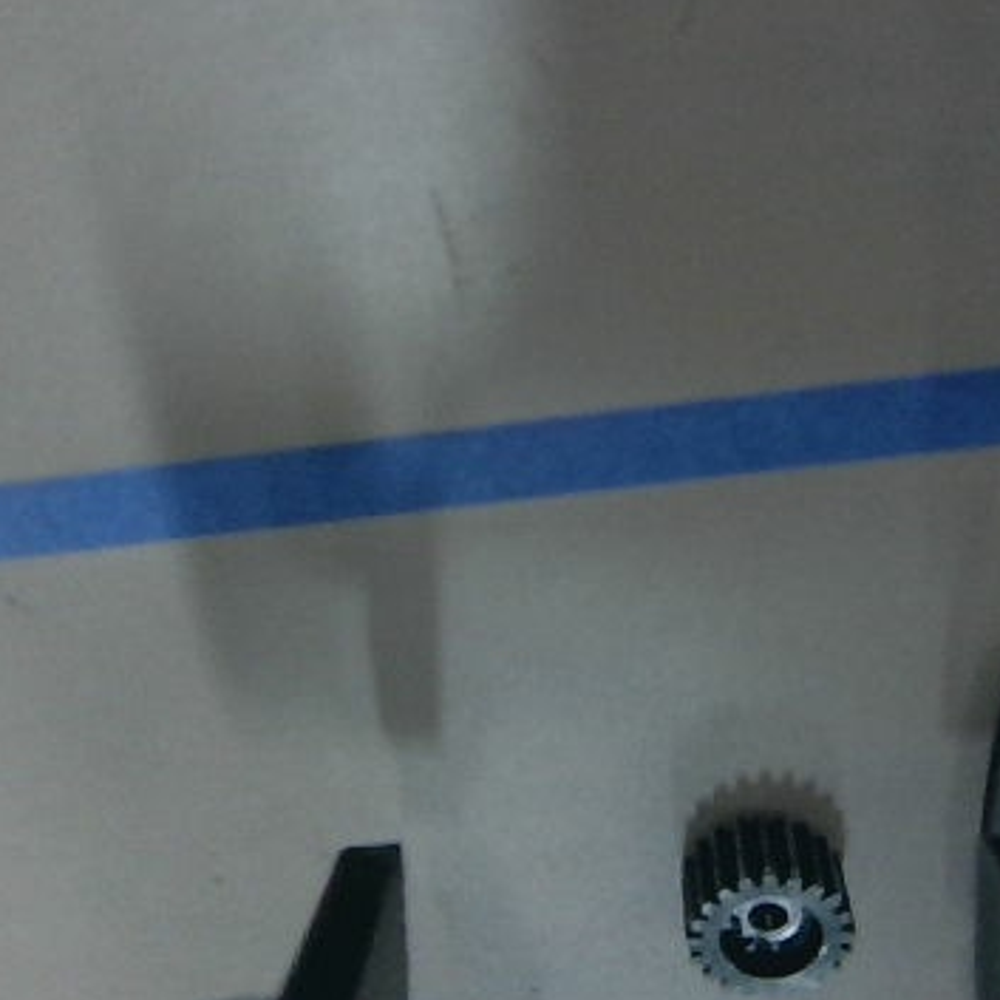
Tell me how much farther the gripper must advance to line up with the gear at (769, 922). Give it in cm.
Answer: around 1.1 cm
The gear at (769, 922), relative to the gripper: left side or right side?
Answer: right
